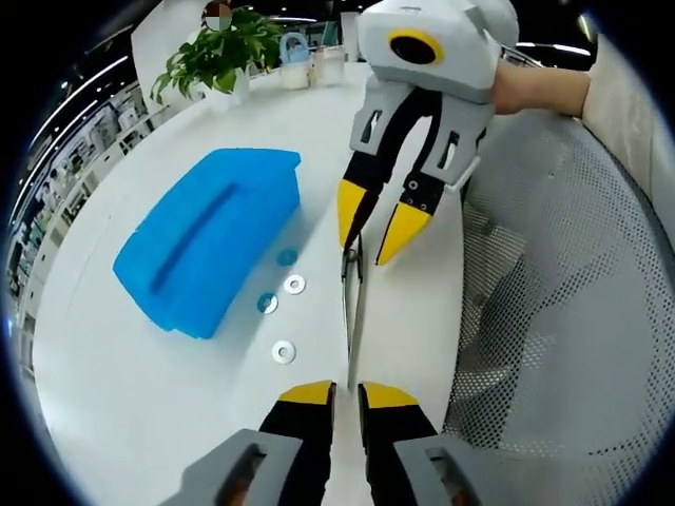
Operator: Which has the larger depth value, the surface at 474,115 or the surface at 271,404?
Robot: the surface at 271,404
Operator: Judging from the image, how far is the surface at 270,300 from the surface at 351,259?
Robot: 2.7 inches
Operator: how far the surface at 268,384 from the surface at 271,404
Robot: 0.5 inches
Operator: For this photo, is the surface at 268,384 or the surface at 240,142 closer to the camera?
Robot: the surface at 268,384
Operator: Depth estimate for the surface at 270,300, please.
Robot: 6.1 inches
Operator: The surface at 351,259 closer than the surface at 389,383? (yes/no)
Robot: no
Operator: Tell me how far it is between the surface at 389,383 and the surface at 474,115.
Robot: 6.9 inches
